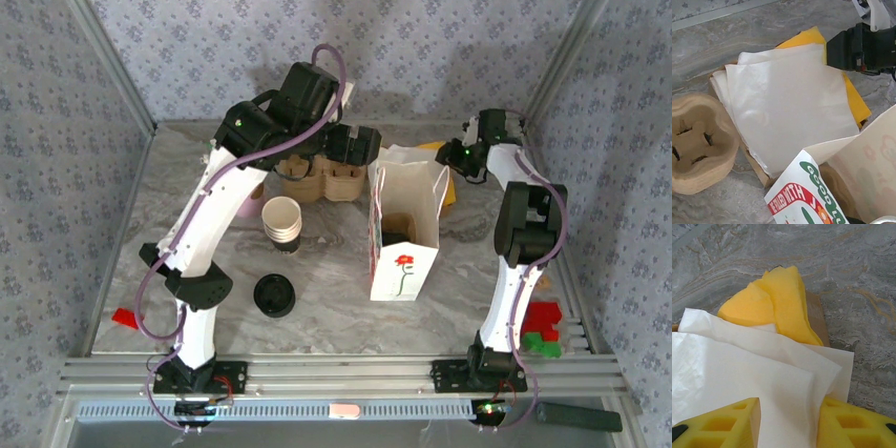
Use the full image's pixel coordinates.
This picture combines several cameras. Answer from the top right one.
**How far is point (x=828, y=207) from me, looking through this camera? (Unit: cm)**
23.0 cm

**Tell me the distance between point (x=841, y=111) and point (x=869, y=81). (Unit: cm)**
14.9 cm

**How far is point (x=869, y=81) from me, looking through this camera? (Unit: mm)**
597 mm

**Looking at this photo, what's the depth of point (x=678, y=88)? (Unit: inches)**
20.2 in

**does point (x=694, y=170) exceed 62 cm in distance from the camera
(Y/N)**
N

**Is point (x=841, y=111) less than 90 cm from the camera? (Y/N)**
Y

